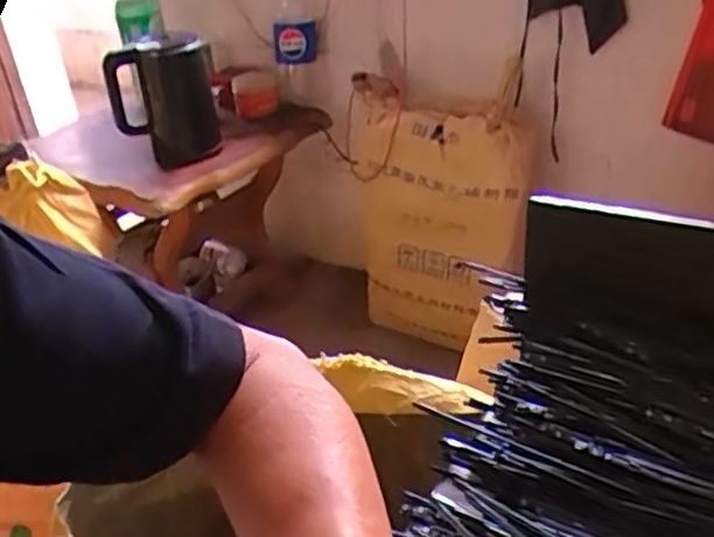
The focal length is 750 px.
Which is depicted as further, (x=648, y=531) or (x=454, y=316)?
(x=454, y=316)

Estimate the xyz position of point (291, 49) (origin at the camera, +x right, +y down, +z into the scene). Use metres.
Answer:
(-0.147, -0.487, 1.676)

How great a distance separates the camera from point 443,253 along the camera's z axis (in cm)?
153.0

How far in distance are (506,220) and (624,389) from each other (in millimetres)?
1007

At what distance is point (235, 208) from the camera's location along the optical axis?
1927mm

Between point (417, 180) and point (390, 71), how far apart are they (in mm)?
264

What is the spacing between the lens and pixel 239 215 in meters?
1.94

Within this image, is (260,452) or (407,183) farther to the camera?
(407,183)

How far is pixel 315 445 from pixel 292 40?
150.1 centimetres

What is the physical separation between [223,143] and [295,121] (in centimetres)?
21.0

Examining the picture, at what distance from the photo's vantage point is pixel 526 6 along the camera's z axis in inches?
58.33

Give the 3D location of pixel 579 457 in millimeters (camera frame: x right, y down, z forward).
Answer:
(114, 97, 387)

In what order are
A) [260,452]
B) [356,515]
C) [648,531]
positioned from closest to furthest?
1. [356,515]
2. [260,452]
3. [648,531]

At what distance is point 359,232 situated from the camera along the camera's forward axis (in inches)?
70.76

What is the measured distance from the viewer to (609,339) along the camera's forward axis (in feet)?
1.41

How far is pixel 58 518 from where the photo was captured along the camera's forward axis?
0.48 meters

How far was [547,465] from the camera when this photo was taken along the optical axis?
0.39 meters

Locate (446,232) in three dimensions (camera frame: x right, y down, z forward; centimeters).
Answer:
(17.6, -7.0, 148.7)

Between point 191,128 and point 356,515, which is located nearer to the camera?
point 356,515

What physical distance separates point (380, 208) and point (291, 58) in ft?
1.28

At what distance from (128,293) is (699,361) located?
30.1 centimetres

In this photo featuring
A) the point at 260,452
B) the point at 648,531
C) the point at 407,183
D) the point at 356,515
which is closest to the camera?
the point at 356,515

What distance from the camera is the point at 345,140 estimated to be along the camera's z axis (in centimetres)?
167.5
